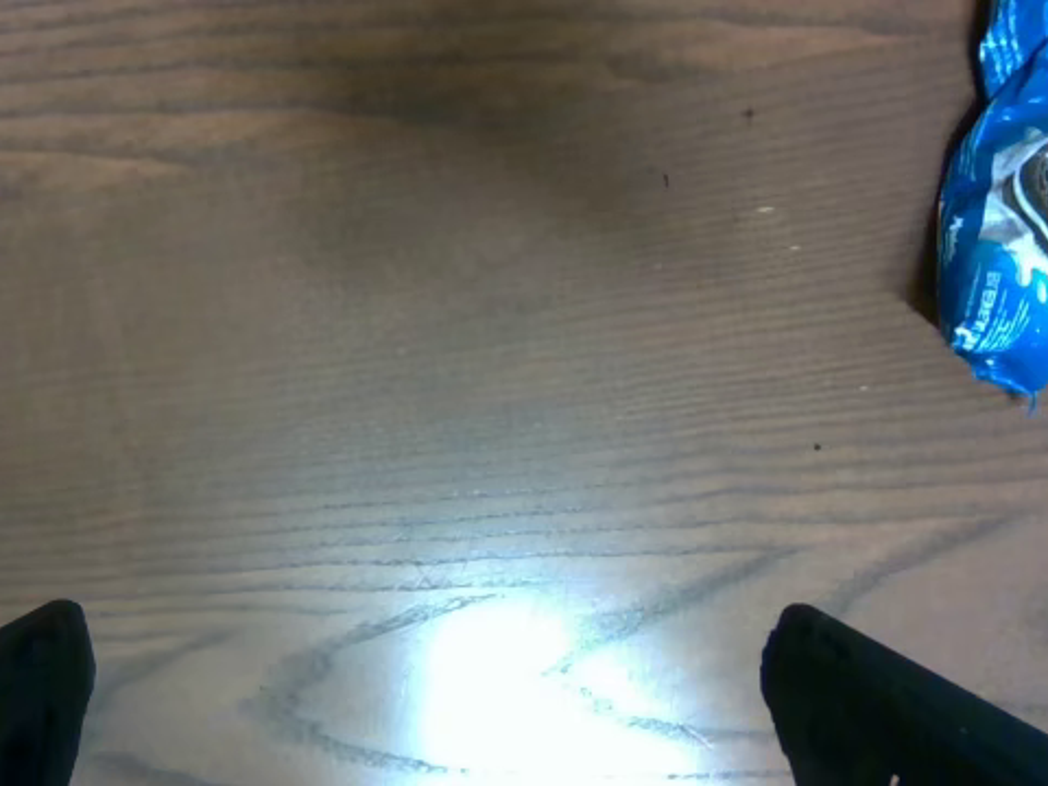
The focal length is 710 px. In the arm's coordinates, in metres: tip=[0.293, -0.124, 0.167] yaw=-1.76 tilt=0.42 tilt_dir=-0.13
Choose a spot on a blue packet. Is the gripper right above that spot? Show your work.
Blue packet: pixel (1025, 210)
Where the gripper would land: (433, 466)
Gap right in the image ~ 0.201 m
Gap up in the image ~ 0.093 m
Image right, in the arm's axes = (cos(yaw), sin(yaw)) = (cos(-1.76), sin(-1.76)) = (-0.188, -0.982)
Image up, in the arm's axes = (-sin(yaw), cos(yaw)) = (0.982, -0.188)
Move = gap right * image right + gap up * image up = 0.201 * (-0.188, -0.982) + 0.093 * (0.982, -0.188) = (0.054, -0.215) m
Target = tip + move = (0.293, -0.124) + (0.054, -0.215) = (0.347, -0.339) m
Length of the move = sqrt(0.054**2 + (-0.215)**2) = 0.222 m
Lined up (within 0.02 m)? 0.222 >= 0.02, so no
